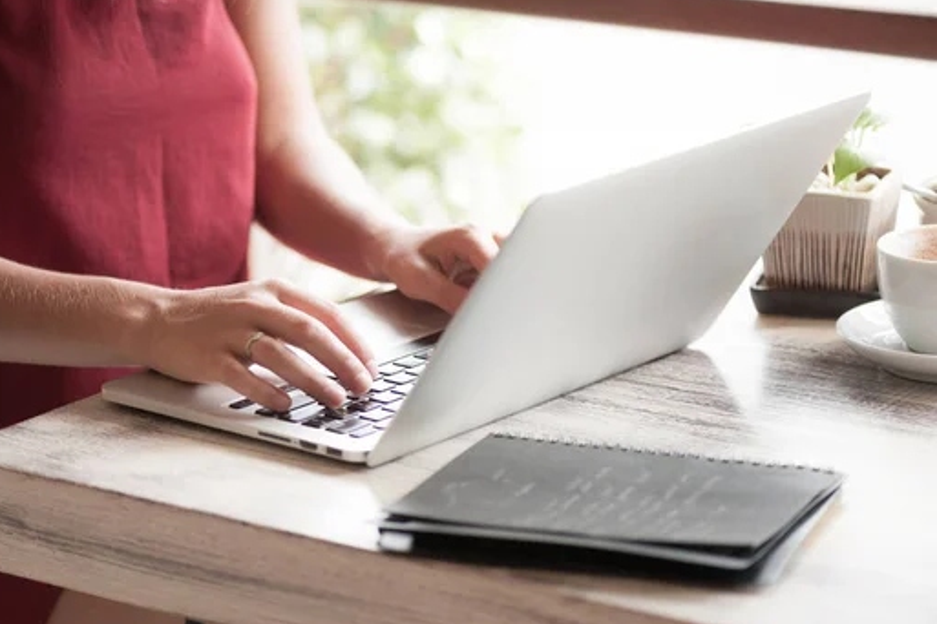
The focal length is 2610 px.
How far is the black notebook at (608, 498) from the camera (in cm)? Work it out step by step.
Endpoints: (402, 495), (803, 524)
Real size ≈ 26.2 cm
Size in pixels = √((803 - 402)² + (524 - 495)²) = 402 px
Distance = focal length · real size / size in pixels = 2610 · 26.2 / 402 = 170.1 cm
